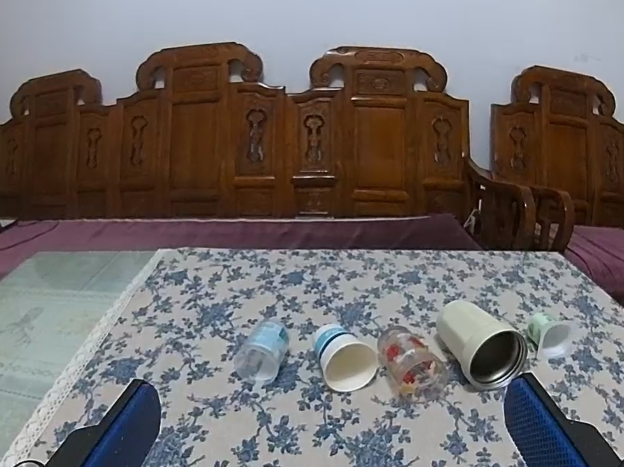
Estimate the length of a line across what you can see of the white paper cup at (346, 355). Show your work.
Actual size ~ 7.1 cm
Endpoints: (320, 364), (374, 347)
Size in pixels = sqrt((374 - 320)**2 + (364 - 347)**2) = 57 px
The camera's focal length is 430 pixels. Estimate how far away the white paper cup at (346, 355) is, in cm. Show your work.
Depth = focal length * actual size / size in pixels = 430 * 7.1 / 57 = 53.6 cm
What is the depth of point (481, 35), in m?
1.493
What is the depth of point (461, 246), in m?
1.344
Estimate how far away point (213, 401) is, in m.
0.506
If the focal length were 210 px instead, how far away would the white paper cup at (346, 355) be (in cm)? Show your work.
Depth = focal length * actual size / size in pixels = 210 * 7.1 / 57 = 26.2 cm
